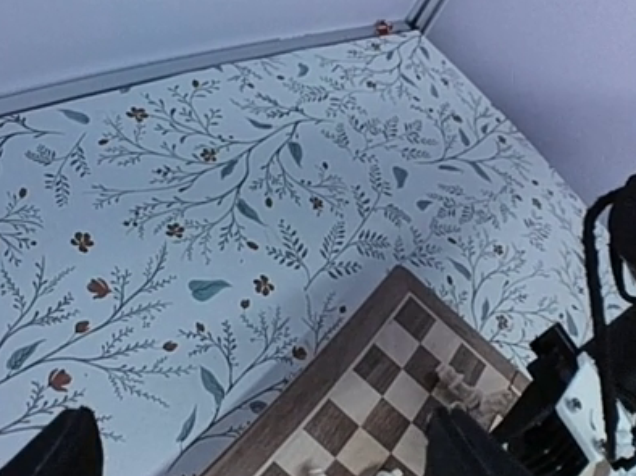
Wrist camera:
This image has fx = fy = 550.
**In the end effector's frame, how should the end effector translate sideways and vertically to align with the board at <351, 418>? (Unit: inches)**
It's 2.3 inches right and 8.6 inches down in the gripper's frame.

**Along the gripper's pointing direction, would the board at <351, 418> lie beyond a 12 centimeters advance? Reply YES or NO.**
YES

